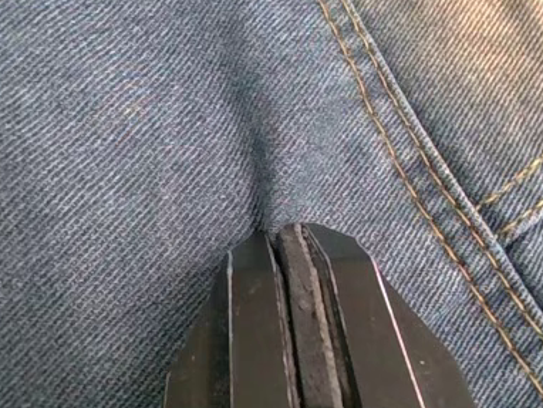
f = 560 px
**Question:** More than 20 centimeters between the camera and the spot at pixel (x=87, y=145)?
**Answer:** no

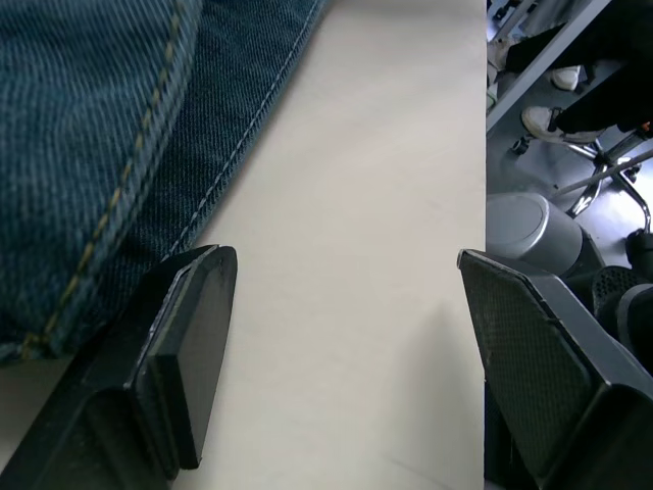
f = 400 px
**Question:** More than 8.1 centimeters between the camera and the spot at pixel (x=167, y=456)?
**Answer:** no

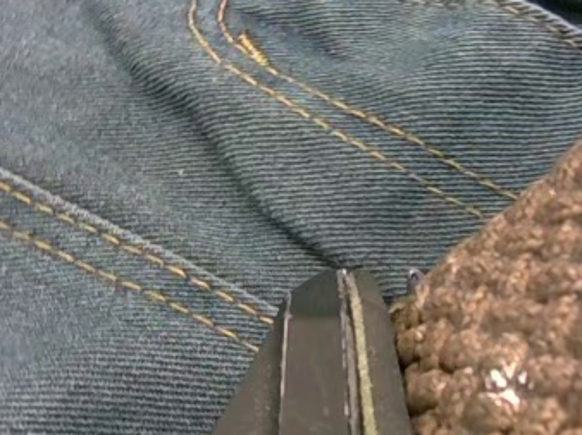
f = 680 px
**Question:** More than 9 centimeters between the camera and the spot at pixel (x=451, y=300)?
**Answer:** no

